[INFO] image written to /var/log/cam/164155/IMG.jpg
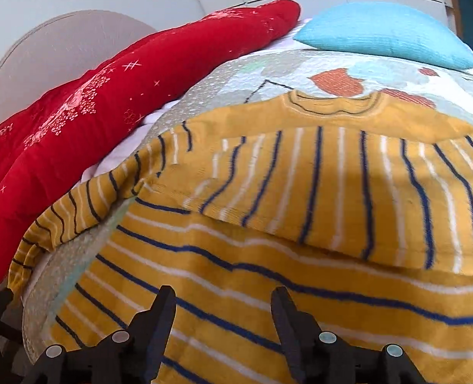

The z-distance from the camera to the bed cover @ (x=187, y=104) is 441 mm.
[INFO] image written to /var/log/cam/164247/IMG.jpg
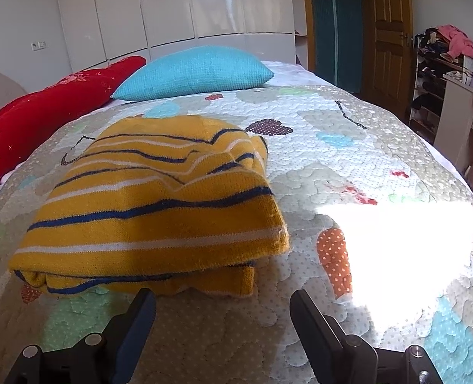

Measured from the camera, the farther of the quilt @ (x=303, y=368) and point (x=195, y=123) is point (x=195, y=123).
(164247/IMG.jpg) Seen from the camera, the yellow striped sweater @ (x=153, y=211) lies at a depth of 122 mm.
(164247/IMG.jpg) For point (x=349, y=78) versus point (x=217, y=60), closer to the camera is point (x=217, y=60).
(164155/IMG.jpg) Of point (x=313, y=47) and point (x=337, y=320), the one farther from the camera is point (x=313, y=47).
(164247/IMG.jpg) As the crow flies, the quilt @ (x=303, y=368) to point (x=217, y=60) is 632 mm.
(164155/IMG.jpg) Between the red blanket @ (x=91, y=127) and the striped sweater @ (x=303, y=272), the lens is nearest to the striped sweater.
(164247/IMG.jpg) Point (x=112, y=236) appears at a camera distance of 118 mm.
